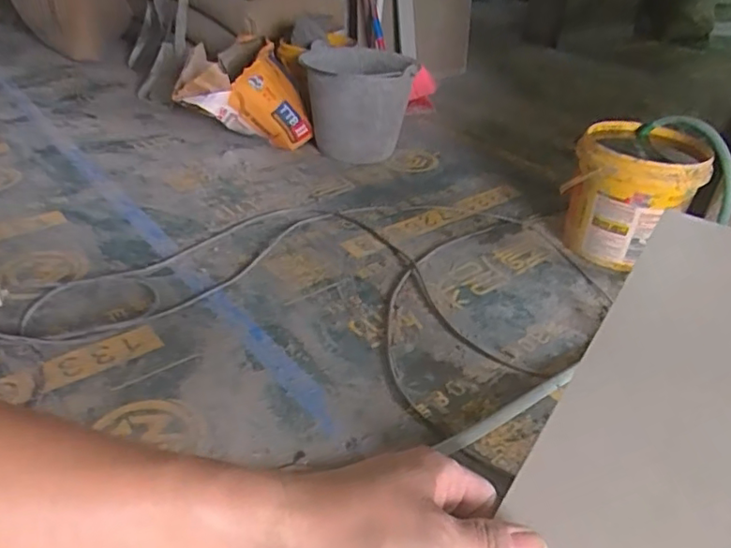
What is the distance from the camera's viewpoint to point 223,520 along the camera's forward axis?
0.250 meters

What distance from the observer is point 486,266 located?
118.8 centimetres

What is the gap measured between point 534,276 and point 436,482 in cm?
93.3

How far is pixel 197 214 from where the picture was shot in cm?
127.5

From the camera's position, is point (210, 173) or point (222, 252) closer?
point (222, 252)

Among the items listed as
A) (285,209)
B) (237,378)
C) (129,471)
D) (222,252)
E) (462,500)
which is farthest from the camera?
(285,209)

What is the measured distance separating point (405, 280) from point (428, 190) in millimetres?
420

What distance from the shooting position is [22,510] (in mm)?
223

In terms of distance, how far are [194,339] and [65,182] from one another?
0.705 meters

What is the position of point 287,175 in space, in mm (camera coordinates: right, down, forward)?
(-204, -257, 1485)

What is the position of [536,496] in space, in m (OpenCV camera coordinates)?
(0.094, 0.122, 0.320)

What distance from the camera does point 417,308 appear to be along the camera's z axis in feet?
3.439

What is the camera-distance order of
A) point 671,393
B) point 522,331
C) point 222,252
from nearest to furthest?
point 671,393, point 522,331, point 222,252

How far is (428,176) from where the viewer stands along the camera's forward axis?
155.0 cm

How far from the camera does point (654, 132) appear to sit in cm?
124.5

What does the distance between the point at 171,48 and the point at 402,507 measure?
1.955m

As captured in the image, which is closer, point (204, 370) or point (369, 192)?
point (204, 370)

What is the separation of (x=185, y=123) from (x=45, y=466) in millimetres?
1591

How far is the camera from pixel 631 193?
3.700ft

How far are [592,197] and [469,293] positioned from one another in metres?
0.332

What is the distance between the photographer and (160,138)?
162.2 cm

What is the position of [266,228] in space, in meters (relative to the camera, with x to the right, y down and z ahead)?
(-0.218, -0.102, 1.257)

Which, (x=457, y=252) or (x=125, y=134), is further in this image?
(x=125, y=134)
